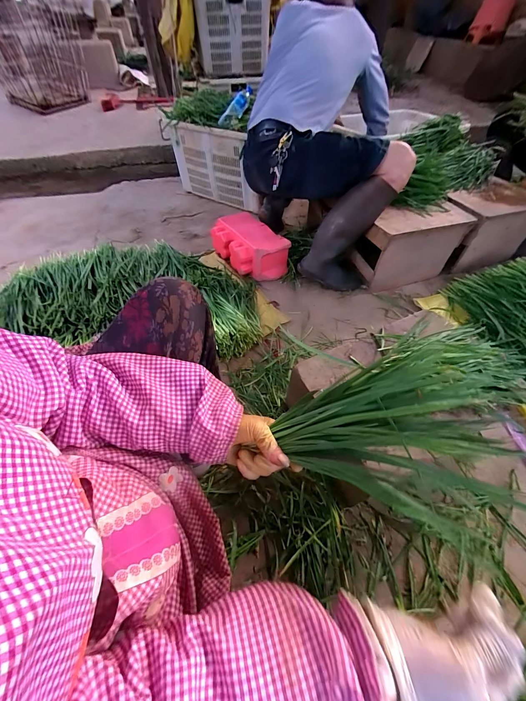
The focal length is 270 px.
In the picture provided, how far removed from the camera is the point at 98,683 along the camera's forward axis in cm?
20.6

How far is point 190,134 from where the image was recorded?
126.8cm

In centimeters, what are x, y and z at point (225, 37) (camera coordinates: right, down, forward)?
(-19.8, -166.0, 145.2)

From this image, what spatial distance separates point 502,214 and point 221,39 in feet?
5.41

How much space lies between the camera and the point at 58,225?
1.41 m

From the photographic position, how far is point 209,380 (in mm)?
388

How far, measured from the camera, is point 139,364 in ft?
1.18

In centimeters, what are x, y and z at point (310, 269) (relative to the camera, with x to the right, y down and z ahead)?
(18.4, -31.7, 106.3)

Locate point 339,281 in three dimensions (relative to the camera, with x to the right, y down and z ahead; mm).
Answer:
(306, -273, 1089)

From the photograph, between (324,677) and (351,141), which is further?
(351,141)

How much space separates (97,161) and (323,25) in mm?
1518

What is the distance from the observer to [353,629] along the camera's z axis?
24.1 cm

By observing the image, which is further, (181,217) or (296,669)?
(181,217)

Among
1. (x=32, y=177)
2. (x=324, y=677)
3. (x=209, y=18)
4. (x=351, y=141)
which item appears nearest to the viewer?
(x=324, y=677)

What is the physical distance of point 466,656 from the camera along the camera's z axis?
220 millimetres

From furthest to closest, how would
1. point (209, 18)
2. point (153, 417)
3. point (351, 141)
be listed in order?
point (209, 18) → point (351, 141) → point (153, 417)

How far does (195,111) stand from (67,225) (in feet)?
2.78

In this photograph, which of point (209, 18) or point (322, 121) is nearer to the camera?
point (322, 121)

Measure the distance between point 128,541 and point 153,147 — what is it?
7.314 ft

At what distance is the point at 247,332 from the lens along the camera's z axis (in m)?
0.82

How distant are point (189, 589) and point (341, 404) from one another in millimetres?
287

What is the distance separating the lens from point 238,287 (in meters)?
1.06

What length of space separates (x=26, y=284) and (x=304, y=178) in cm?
94.8
